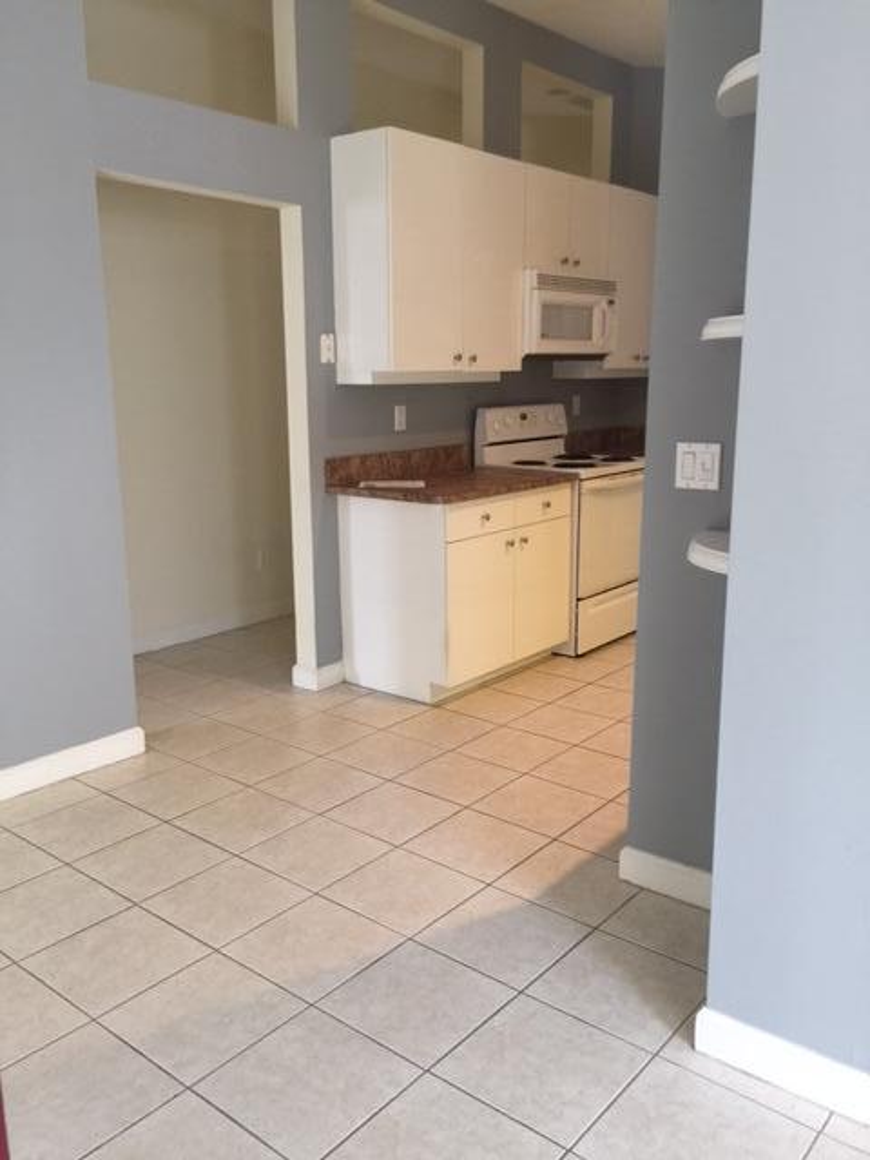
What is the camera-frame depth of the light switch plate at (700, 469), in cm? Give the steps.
Edges: (697, 442), (697, 491)
Actual span across the line of sight ≈ 12.2 cm
Span in pixels = 491 − 442 = 49 px
Focal length ≈ 970 px
Distance = focal length × actual span ÷ span in pixels = 970 × 12.2 ÷ 49 = 241.5 cm
